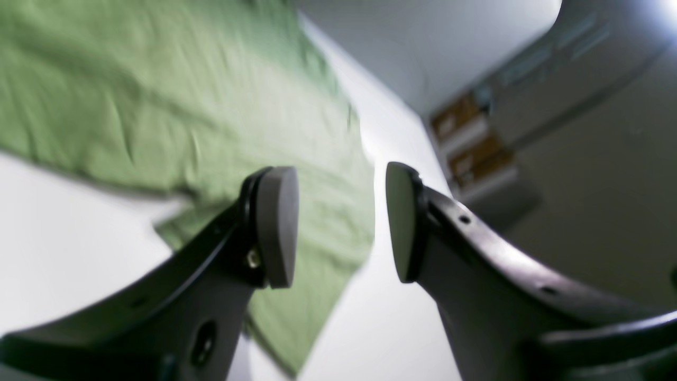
the spot at 146,72 depth beyond the spot at 80,135 (cm): 6
the spot at 320,95 depth beyond the spot at 389,353 (cm): 17
the spot at 171,202 depth beyond the spot at 206,267 (cm): 13
the spot at 80,135 to the spot at 206,267 straight line (cm): 18
estimated 3D distance, the spot at 146,72 to the spot at 320,95 (cm): 27
camera-to-spot at 413,103 distance (cm): 88
